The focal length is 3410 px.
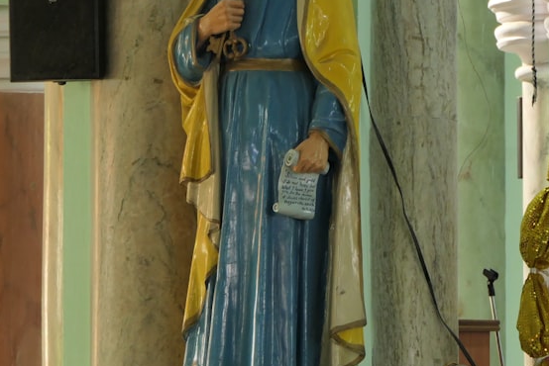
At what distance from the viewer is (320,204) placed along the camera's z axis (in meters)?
10.8

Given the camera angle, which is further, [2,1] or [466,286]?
[466,286]

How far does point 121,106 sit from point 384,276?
3.61 ft

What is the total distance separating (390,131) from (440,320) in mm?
688

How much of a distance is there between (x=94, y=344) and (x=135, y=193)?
55cm

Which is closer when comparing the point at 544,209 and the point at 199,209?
the point at 199,209

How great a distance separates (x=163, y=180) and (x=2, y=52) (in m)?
5.70

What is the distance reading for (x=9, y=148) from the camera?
1706 cm

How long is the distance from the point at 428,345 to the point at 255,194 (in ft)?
4.96

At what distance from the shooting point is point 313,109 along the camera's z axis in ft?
35.5

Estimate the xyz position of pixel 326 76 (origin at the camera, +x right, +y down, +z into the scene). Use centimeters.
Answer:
(16, -34, 1076)

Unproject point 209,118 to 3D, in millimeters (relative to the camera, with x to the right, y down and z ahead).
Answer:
(-206, -206, 10853)

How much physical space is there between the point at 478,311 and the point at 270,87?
12.5 meters

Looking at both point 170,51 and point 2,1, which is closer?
point 170,51

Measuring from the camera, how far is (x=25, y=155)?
1706 centimetres

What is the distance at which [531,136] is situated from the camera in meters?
20.0

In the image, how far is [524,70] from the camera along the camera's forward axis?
19850mm

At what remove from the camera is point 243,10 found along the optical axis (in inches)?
425

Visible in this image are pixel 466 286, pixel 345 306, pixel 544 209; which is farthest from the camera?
pixel 466 286

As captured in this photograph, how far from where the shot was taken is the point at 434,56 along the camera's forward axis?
12079 millimetres

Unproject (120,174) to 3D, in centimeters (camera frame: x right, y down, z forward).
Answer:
(-52, -3, 1158)

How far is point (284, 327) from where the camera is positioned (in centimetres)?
1057

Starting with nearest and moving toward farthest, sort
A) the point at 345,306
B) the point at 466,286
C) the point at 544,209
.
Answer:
the point at 345,306 → the point at 544,209 → the point at 466,286
